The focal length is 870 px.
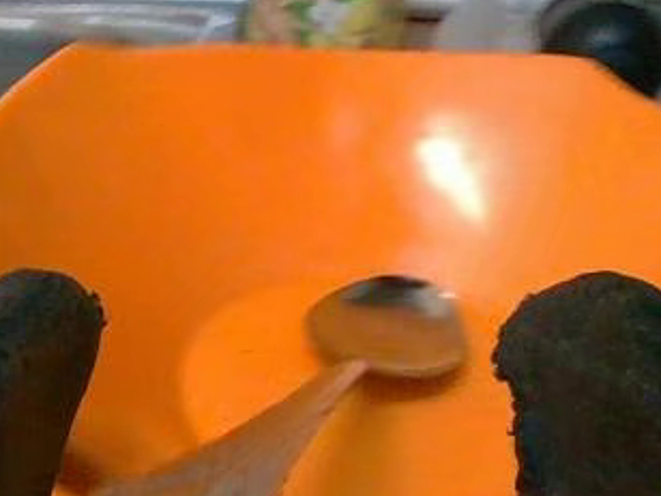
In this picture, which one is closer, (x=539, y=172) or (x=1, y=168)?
(x=1, y=168)

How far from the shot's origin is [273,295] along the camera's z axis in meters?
0.236

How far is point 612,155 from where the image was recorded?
0.776ft

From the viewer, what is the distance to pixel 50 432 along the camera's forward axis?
87 millimetres

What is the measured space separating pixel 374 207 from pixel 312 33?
19.9 centimetres

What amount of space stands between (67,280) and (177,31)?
38.1 centimetres

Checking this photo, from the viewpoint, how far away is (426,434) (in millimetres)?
207

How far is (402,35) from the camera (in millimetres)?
445

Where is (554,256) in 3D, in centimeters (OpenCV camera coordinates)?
(5.8, 0.2, 23.5)

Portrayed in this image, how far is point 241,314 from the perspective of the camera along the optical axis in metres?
0.229

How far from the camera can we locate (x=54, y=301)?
93 millimetres

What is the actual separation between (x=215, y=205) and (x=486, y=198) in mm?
76

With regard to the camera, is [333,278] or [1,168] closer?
[1,168]

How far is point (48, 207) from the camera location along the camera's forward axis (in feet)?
0.640

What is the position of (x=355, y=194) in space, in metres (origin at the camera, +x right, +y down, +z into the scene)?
(0.006, -0.016, 0.251)

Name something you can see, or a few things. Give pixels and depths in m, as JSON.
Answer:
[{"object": "spoon", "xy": [288, 434], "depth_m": 0.159}]

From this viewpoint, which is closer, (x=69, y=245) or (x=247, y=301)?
(x=69, y=245)

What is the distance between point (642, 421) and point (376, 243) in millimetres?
173
